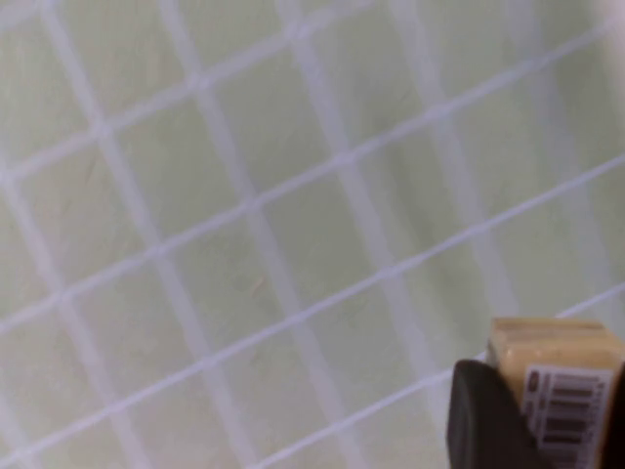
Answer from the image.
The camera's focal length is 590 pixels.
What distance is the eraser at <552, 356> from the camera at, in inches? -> 4.1 in
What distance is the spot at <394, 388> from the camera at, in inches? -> 9.9 in
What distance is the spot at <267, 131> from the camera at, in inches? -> 9.2 in
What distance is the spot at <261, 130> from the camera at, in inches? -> 9.2 in
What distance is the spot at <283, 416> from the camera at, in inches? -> 9.8 in
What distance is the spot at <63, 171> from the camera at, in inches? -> 9.1 in
